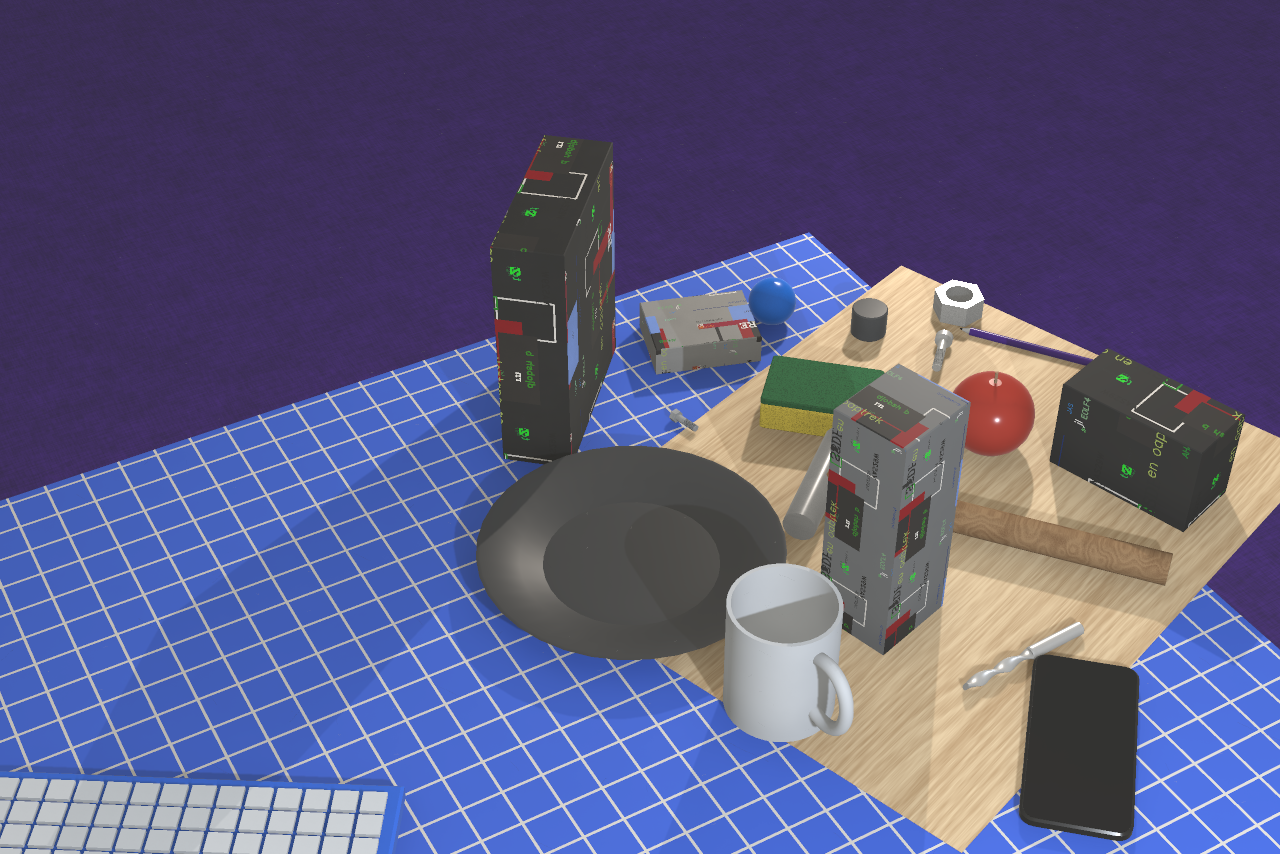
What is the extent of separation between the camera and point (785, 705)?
128.5cm

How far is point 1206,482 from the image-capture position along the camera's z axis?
57.34 inches

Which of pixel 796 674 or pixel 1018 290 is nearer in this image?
pixel 796 674

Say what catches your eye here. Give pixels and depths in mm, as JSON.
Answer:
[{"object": "hammer", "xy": [994, 530], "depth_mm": 1445}]

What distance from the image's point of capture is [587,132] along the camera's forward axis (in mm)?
3471

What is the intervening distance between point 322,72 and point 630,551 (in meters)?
2.40

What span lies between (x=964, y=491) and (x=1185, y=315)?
1.66 m

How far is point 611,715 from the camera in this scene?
52.31 inches

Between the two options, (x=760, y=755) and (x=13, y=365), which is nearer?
(x=760, y=755)

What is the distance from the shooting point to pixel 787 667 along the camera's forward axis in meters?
1.26

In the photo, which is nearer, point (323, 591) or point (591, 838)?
point (591, 838)

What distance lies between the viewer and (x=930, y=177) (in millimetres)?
3350

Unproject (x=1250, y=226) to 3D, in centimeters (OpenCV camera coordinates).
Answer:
(103.7, -34.1, 322.9)

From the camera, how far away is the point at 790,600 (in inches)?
52.22

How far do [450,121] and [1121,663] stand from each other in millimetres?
2364

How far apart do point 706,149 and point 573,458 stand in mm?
1993

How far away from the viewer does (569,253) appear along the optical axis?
1.41 metres

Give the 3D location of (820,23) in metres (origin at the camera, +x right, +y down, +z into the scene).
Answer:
(0.360, -0.804, 3.789)
